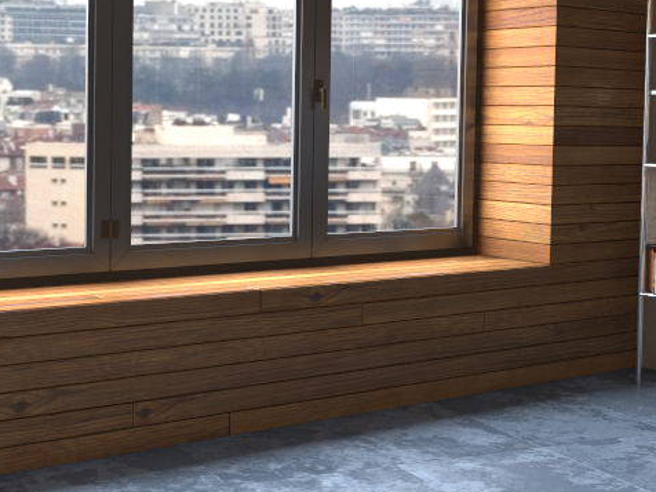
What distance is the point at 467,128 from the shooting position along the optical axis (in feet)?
18.8

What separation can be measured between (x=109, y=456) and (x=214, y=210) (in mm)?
1167

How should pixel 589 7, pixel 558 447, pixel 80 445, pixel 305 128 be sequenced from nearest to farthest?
1. pixel 80 445
2. pixel 558 447
3. pixel 305 128
4. pixel 589 7

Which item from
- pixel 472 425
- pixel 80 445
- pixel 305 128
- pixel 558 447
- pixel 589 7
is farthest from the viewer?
pixel 589 7

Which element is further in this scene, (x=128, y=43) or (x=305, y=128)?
(x=305, y=128)

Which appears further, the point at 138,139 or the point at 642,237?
the point at 642,237

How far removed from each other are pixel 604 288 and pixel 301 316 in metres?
1.77

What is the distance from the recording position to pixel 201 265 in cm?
491

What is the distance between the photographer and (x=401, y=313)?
196 inches

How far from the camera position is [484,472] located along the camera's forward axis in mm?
4123

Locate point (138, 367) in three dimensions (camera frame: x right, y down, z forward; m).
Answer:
(-0.66, 0.42, 4.25)

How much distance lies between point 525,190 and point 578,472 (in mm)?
1758

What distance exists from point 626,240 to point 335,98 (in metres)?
1.61

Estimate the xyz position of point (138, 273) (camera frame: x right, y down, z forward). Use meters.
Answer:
(-0.73, 0.11, 4.74)

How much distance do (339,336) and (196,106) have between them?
1073 millimetres

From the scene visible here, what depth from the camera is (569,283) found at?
18.4 ft

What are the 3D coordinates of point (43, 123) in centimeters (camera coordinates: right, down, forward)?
(-104, -45, 445)

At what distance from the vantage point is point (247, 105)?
4.99 metres

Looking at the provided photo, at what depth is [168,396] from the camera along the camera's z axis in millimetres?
4338

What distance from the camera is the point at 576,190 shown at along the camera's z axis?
5.57 metres

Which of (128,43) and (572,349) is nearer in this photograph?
(128,43)

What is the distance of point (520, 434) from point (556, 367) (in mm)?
1029

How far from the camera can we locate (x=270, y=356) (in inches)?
181
